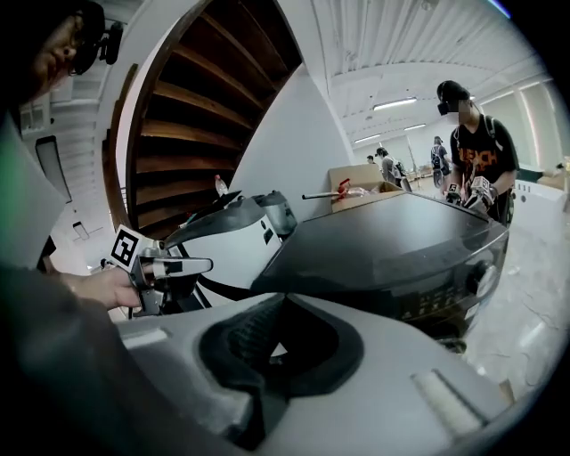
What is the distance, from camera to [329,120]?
1.274m

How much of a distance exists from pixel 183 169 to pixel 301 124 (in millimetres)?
1369

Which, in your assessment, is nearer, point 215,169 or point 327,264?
point 327,264

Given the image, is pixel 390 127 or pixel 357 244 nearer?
pixel 357 244

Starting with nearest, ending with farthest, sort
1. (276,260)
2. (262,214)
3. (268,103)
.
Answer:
(276,260) → (262,214) → (268,103)

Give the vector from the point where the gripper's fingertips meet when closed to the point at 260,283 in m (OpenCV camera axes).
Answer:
(-0.054, 0.083, 0.202)

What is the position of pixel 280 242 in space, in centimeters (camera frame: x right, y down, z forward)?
(-3.6, 10.2, 89.8)

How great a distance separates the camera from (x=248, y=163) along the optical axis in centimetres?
166.0

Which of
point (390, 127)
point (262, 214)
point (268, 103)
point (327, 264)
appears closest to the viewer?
point (327, 264)

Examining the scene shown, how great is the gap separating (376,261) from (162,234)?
6.407 ft

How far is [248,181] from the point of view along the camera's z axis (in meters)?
1.757

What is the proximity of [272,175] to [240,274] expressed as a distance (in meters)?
1.430

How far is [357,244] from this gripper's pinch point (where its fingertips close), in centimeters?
27.8

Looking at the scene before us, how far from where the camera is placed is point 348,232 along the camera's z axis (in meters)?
0.401

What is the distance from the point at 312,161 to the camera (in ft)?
4.902

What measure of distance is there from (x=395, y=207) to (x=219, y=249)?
27.88 inches

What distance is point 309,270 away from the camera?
0.960 ft

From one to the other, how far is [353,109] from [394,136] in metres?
3.812

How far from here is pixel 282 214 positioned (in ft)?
4.206

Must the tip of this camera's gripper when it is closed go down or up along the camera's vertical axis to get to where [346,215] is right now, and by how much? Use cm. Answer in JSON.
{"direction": "up", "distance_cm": 10.4}

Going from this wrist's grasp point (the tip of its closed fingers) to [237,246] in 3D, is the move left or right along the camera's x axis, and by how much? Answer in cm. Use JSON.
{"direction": "left", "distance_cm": 18.7}

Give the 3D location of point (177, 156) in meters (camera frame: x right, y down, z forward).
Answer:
(-1.005, -0.666, 0.964)

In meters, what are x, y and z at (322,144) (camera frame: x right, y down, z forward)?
(0.437, -0.971, 1.396)

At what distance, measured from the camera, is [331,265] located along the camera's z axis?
275 millimetres

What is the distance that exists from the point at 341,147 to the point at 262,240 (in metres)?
1.443

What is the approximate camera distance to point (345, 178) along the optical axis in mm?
1358
